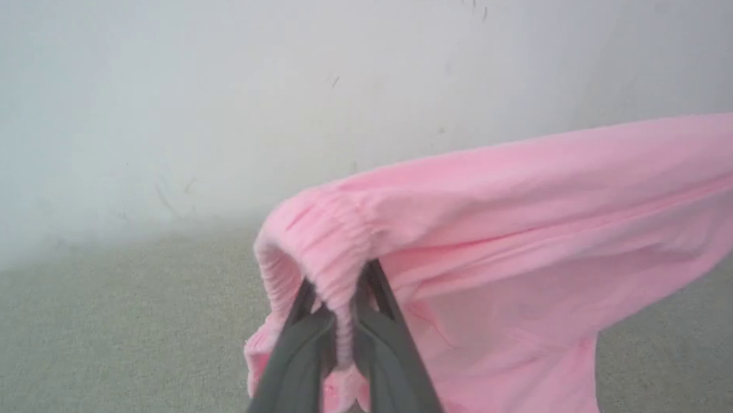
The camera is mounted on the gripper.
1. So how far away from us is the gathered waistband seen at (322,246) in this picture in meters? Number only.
0.087
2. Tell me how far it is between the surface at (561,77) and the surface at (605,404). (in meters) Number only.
0.429
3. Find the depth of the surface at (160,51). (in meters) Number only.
0.405
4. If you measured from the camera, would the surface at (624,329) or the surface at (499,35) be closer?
surface at (624,329)
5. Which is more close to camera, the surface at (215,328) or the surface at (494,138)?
surface at (215,328)
